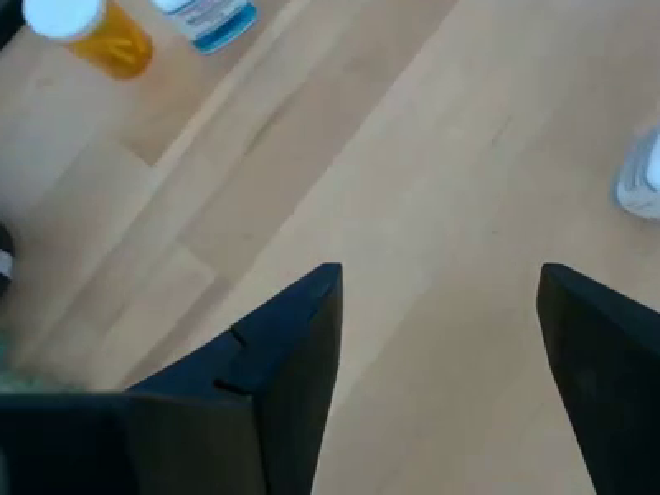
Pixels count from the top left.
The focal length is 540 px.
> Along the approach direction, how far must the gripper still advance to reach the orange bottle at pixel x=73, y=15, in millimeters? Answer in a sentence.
The forward distance from the fingertips along the approach axis to the orange bottle at pixel x=73, y=15 is 218mm.
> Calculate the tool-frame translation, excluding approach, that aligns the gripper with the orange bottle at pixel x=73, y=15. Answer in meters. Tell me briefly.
It's 0.189m left and 0.053m up in the gripper's frame.
